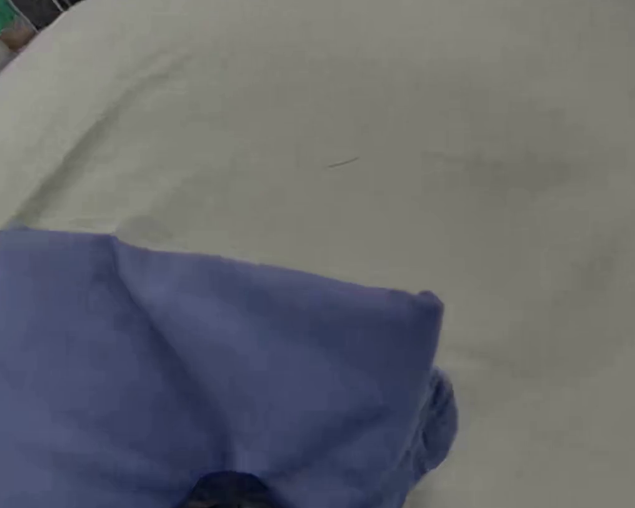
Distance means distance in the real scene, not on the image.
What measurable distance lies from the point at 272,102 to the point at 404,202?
11.4cm

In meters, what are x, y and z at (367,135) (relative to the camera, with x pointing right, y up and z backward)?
(0.028, 0.063, -0.188)

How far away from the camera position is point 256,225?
0.168 meters

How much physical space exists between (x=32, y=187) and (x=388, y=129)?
0.963ft

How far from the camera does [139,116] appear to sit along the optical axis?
0.830ft

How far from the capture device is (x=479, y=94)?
0.641 feet

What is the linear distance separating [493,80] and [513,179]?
0.291ft

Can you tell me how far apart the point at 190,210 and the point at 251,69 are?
13.8 cm

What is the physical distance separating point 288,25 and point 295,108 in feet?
0.455

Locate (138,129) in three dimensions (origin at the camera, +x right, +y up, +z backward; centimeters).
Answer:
(-12.9, 10.2, -24.2)

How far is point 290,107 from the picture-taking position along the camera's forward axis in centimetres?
21.3

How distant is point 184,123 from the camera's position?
0.230m

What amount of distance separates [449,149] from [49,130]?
0.377 metres

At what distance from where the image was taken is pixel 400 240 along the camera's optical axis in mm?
151

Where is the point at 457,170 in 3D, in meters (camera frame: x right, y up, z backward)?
(0.068, 0.042, -0.166)

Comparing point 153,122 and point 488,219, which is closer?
point 488,219

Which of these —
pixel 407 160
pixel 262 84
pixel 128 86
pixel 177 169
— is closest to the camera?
pixel 407 160

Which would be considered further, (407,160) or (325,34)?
(325,34)

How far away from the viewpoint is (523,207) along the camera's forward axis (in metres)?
0.151

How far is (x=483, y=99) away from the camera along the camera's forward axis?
193 mm

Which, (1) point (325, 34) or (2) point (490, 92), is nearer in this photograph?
(2) point (490, 92)

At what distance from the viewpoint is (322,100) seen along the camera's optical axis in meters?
0.211

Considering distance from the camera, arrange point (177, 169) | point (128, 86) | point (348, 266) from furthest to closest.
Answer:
point (128, 86) → point (177, 169) → point (348, 266)
